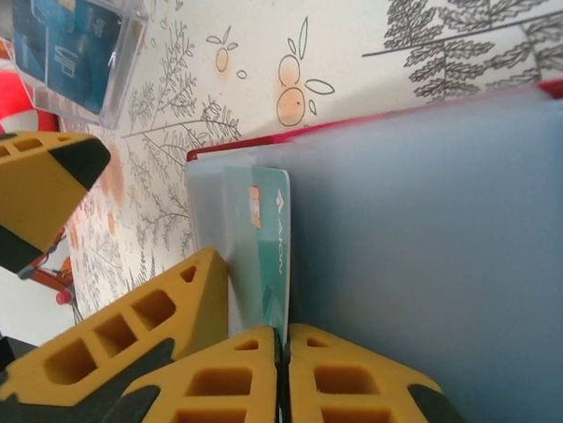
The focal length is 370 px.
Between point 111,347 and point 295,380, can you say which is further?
point 111,347

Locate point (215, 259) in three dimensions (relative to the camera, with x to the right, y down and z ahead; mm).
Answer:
(-22, 16, 120)

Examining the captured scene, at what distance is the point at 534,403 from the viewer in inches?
2.40

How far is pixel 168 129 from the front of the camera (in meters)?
0.181

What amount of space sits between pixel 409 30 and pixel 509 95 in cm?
2.5

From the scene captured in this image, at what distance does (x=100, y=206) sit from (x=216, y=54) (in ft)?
0.845

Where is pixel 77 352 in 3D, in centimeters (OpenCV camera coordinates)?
(-5.3, 3.7, 9.5)

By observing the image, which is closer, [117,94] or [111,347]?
[111,347]

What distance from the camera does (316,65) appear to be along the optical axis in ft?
0.313

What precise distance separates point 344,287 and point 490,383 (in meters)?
0.034

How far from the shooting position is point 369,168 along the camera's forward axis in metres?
0.077

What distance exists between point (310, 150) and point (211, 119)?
6.9cm

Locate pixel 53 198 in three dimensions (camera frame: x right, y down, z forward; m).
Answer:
(-0.107, -0.006, 0.171)

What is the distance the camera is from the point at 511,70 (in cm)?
6.1

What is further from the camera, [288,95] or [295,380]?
[288,95]

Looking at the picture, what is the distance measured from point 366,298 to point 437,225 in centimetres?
2.5

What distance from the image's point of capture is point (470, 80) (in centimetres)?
6.6

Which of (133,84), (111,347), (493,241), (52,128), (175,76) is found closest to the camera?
(493,241)

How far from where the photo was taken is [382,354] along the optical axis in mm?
83

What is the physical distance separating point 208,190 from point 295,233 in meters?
0.048

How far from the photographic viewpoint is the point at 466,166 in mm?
63

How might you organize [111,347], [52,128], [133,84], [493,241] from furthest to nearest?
[52,128], [133,84], [111,347], [493,241]

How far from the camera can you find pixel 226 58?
0.129 m
